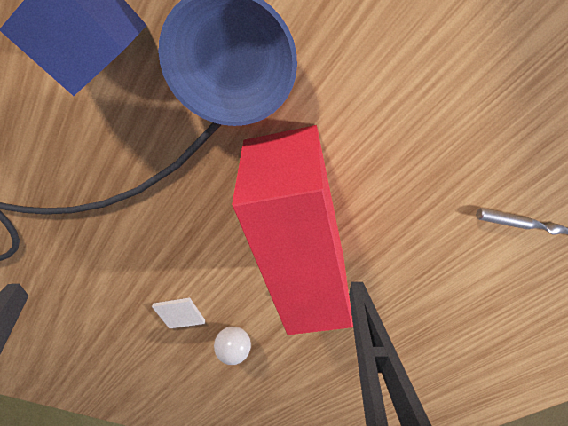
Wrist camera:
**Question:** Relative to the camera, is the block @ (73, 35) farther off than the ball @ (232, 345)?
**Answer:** No

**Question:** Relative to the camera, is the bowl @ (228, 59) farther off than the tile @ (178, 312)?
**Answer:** No

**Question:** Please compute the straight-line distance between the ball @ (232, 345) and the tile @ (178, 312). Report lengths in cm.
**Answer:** Looks like 7.1 centimetres.

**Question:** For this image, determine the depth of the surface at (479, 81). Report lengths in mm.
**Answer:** Around 270 millimetres.

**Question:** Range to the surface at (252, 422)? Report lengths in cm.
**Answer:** Depth: 66.3 centimetres.

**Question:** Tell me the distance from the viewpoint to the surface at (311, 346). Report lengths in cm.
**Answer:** The depth is 50.1 centimetres.

